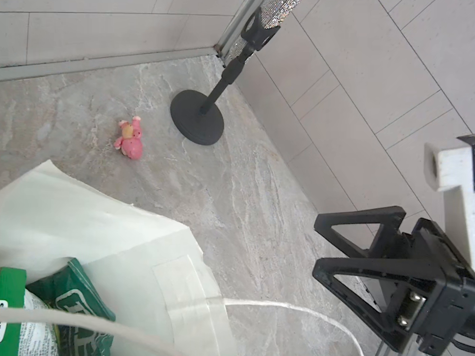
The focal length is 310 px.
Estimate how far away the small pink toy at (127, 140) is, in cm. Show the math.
True span ≈ 5.7 cm
Opposite edges: (126, 121), (128, 157)
Span in pixels = √((128 − 126)² + (157 − 121)²) = 36 px
Distance from the camera = focal length × true span / span in pixels = 310 × 5.7 / 36 = 49.1 cm
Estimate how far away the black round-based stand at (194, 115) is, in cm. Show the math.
True span ≈ 11.5 cm
Opposite edges: (175, 96), (218, 139)
Span in pixels = √((218 − 175)² + (139 − 96)²) = 61 px
Distance from the camera = focal length × true span / span in pixels = 310 × 11.5 / 61 = 58.4 cm
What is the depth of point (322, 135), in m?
0.736
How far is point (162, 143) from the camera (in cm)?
56.7
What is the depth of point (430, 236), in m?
0.254
